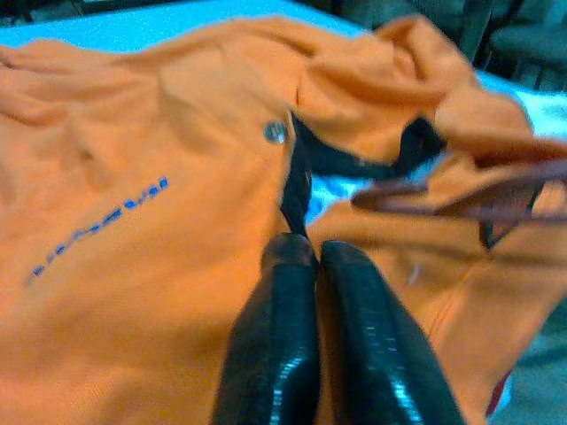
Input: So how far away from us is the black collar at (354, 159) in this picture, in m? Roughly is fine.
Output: Somewhere near 0.20 m.
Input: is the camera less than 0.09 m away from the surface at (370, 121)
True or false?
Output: False
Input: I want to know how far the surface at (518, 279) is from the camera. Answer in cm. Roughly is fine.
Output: I'd estimate 16 cm.
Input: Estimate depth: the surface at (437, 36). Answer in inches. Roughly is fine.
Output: About 11 in.
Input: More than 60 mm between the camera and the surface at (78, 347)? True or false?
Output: True
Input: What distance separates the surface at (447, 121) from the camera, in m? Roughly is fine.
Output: Roughly 0.20 m.
